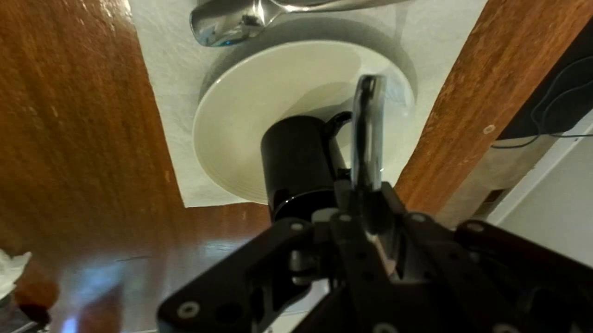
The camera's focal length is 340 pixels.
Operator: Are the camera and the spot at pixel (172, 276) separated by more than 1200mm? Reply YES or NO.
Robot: NO
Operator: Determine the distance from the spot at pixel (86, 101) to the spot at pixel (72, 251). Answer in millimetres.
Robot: 283mm
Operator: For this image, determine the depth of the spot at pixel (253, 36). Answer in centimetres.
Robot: 25.7cm
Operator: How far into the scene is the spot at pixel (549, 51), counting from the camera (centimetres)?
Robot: 33.9cm
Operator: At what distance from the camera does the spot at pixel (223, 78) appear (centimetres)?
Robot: 26.6cm
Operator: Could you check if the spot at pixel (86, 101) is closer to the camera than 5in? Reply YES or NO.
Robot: NO
